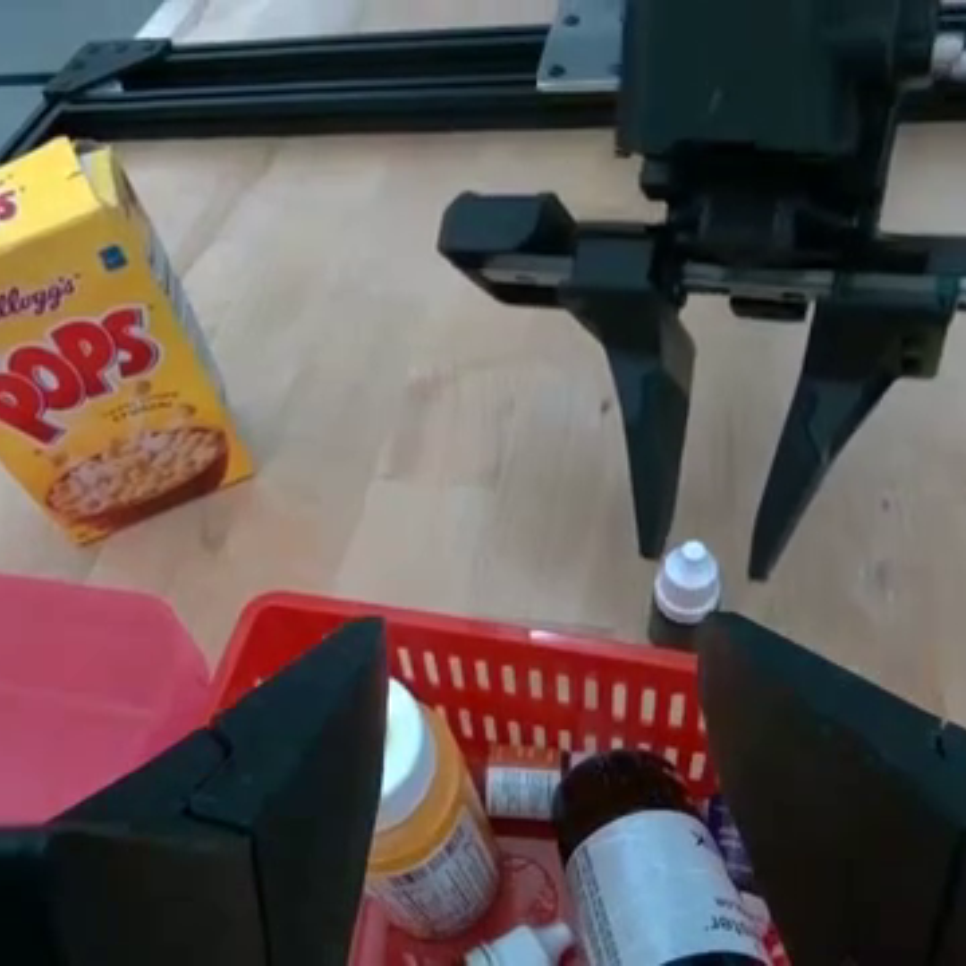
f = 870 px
Gripper pointing at the white cap at pixel x=685, y=586 with under 40 mm of offset from its axis? Return a boolean.
false

Is the orange basket at pixel x=543, y=688 within 50 mm of the gripper's line of approach? Return a boolean.
false

Is the small bottle at pixel x=656, y=900 less than 57 mm from where the fingers end? Return a boolean.
false

